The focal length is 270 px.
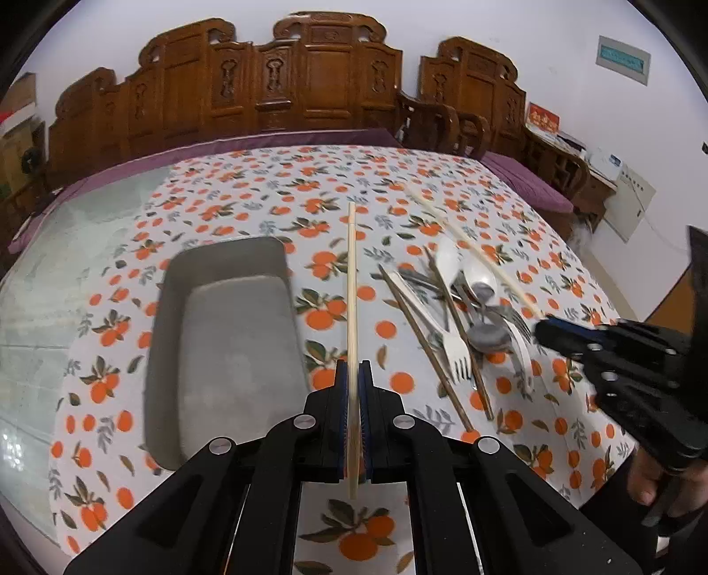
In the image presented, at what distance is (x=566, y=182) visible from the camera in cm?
94.8

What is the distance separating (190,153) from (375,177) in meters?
0.879

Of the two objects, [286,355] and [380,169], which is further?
[380,169]

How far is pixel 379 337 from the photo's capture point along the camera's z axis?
25.6 cm

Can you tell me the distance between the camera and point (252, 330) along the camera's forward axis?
0.244 m

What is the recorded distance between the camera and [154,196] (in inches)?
15.99

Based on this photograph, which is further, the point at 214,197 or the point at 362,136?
the point at 362,136

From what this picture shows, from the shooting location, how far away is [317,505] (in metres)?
0.154

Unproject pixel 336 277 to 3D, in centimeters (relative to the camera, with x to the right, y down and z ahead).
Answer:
(-1.8, -2.5, 30.0)

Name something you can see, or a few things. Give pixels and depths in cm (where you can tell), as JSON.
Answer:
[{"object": "white plastic fork", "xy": [453, 349], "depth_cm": 23.0}, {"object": "grey metal tray", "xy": [221, 336], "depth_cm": 23.5}, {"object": "pale chopstick", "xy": [352, 282]}, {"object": "orange-print cloth", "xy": [310, 199], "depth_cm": 40.8}]

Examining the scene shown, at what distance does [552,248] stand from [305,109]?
113.2 cm

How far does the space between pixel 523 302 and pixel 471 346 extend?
4.91 inches

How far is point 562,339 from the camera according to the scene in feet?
0.441

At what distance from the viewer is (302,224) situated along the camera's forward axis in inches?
14.24

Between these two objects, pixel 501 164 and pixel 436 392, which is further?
pixel 501 164

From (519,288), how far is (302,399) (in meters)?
0.308

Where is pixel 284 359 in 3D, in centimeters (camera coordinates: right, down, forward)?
(-6.1, 5.1, 23.0)

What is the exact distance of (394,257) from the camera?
334 mm
